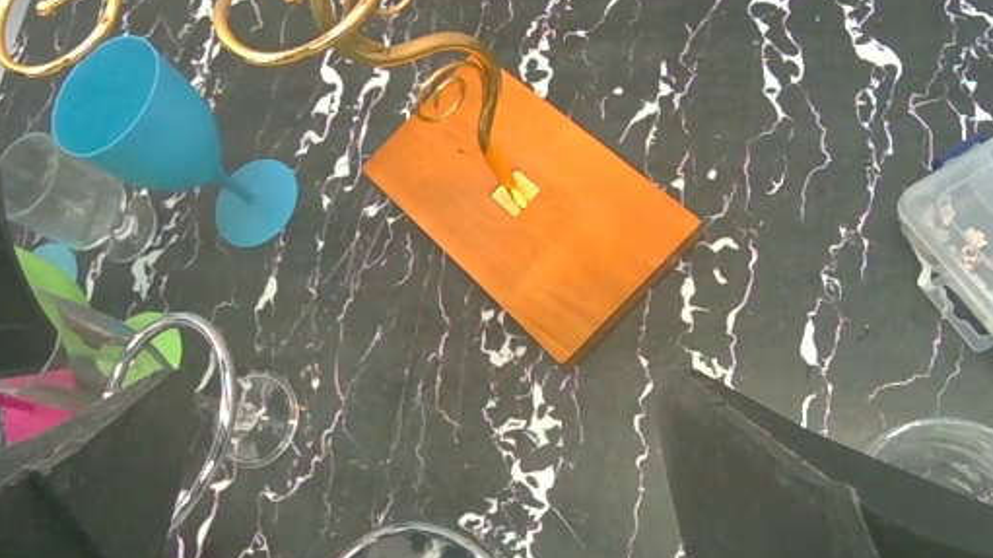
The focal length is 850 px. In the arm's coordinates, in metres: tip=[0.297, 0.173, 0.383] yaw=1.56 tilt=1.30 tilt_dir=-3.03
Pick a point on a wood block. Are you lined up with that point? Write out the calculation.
Wood block: pixel (568, 261)
Spot straight below the gripper: (691, 551)
Error right in the image: about -0.051 m
Error up in the image: about 0.173 m
Image right, in the arm's axes = (cos(yaw), sin(yaw)) = (cos(1.56), sin(1.56)) = (0.011, 1.000)
Image up, in the arm's axes = (-sin(yaw), cos(yaw)) = (-1.000, 0.011)
Move = error right * image right + error up * image up = -0.051 * (0.011, 1.000) + 0.173 * (-1.000, 0.011) = (-0.174, -0.049) m
Target = tip + move = (0.297, 0.173) + (-0.174, -0.049) = (0.123, 0.124) m
Distance to move = sqrt((-0.174)^2 + (-0.049)^2) = 0.181 m
Lined up (within 0.02 m)? 0.181 >= 0.02, so no
